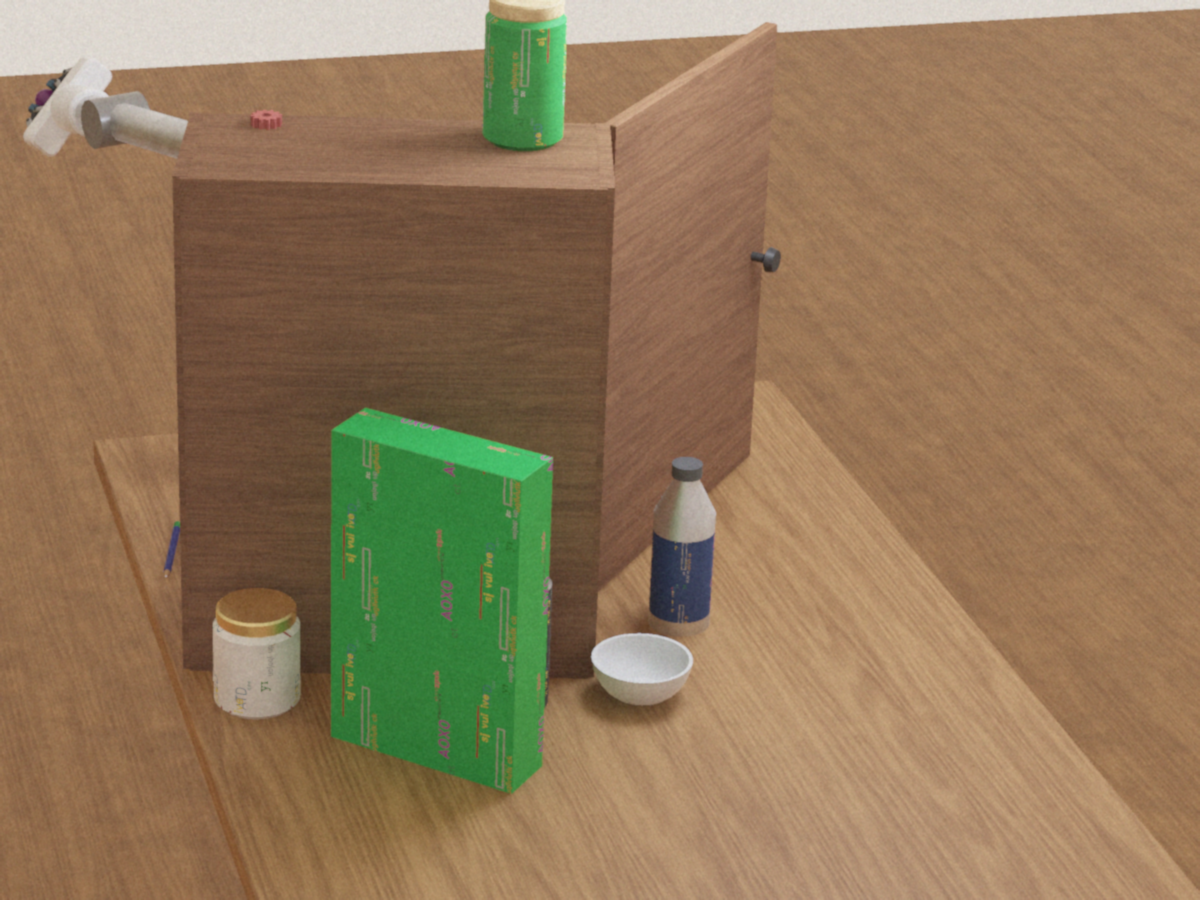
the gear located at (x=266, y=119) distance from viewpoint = 290 centimeters
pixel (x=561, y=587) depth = 296 centimeters
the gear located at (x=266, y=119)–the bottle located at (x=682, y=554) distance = 58 centimeters
